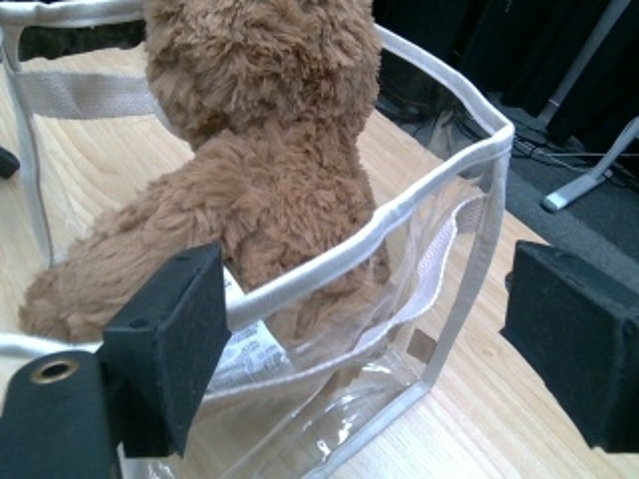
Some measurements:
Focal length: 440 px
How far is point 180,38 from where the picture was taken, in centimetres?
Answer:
roughly 18.4 centimetres
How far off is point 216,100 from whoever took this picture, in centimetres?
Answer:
roughly 19.7 centimetres
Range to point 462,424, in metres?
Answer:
roughly 0.319 metres
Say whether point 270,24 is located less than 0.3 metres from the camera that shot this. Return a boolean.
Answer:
true
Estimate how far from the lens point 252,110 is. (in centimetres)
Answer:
roughly 20.1 centimetres
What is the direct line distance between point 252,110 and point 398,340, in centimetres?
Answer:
roughly 20.8 centimetres
